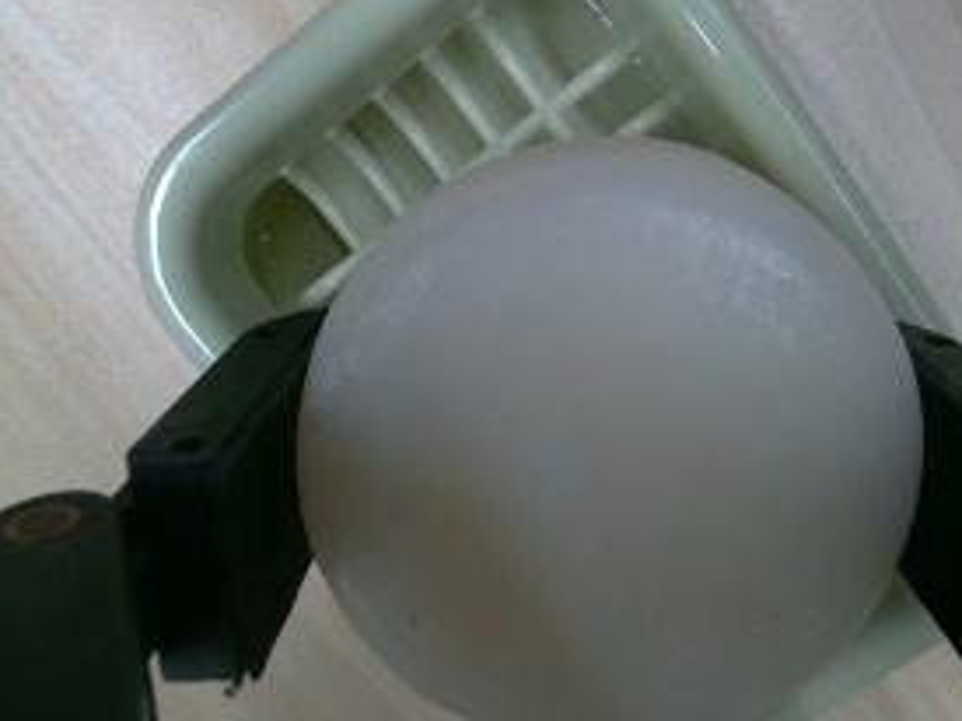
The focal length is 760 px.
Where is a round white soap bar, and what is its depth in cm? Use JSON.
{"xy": [610, 432], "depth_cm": 7.3}
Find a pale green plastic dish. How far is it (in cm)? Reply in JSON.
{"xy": [543, 29], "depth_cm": 11.0}
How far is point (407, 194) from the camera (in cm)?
11.9
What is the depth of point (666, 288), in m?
0.071
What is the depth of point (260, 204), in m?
0.118
